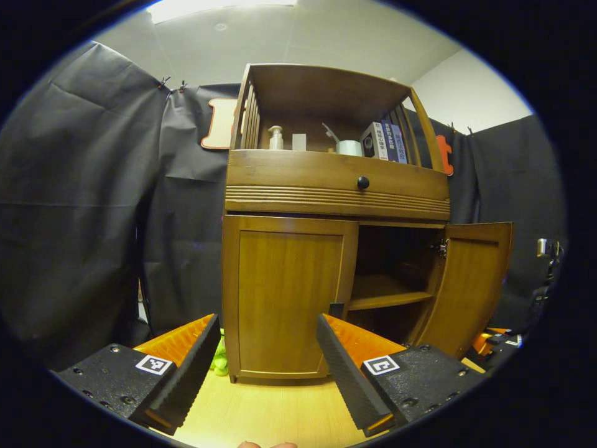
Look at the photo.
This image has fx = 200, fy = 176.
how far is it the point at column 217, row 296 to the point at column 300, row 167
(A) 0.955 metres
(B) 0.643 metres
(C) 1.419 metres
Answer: B
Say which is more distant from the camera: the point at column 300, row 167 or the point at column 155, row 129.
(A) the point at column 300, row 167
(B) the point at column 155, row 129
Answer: B
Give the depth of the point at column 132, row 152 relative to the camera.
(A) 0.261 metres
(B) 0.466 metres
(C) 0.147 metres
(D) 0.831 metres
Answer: B
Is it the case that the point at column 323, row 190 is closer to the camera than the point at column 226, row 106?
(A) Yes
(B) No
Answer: A
